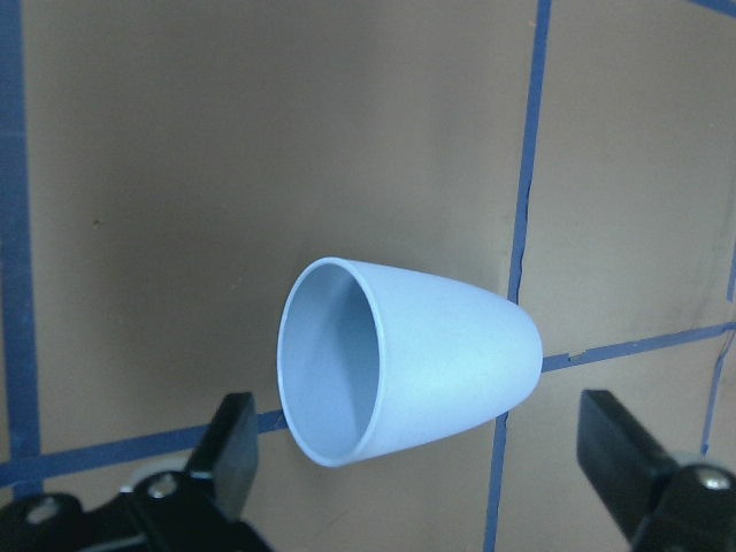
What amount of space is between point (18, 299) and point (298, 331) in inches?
4.02

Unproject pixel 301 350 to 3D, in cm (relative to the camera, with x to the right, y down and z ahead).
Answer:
(-3.2, 3.3, 23.0)

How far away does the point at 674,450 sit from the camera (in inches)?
17.09

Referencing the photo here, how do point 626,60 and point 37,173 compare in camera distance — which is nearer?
point 37,173

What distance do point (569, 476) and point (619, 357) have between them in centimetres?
8.9

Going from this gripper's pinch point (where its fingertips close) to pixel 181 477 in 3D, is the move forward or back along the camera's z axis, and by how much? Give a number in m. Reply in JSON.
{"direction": "back", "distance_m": 0.054}

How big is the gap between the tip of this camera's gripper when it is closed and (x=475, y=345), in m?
0.059

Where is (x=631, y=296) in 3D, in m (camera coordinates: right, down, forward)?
(0.174, 0.015, 0.367)

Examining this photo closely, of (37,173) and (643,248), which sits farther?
(643,248)

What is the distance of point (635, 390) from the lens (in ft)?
1.280

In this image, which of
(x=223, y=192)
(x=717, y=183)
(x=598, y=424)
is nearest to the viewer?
(x=598, y=424)

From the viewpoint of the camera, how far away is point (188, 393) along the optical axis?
0.739 ft

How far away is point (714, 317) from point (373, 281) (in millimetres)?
360

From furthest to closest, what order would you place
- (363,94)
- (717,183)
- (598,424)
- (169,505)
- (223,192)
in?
(717,183), (363,94), (223,192), (598,424), (169,505)

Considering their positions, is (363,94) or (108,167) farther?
(363,94)

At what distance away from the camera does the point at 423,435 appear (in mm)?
209

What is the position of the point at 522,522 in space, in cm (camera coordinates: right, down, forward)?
(9.5, 16.3, 35.2)

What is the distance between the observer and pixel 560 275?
0.327 m

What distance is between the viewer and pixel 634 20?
31.8cm

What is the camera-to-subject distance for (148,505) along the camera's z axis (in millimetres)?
94

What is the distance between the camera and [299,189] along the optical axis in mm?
234

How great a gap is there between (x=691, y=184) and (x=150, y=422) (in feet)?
1.225

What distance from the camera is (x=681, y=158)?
0.366 metres

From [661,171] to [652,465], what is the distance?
30.3 centimetres

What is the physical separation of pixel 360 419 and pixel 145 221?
0.118 metres

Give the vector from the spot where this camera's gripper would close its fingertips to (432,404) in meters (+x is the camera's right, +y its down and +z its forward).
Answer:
(0.009, 0.010, 0.040)

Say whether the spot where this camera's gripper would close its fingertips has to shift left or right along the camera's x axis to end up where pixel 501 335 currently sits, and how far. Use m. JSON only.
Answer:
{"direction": "right", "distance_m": 0.040}
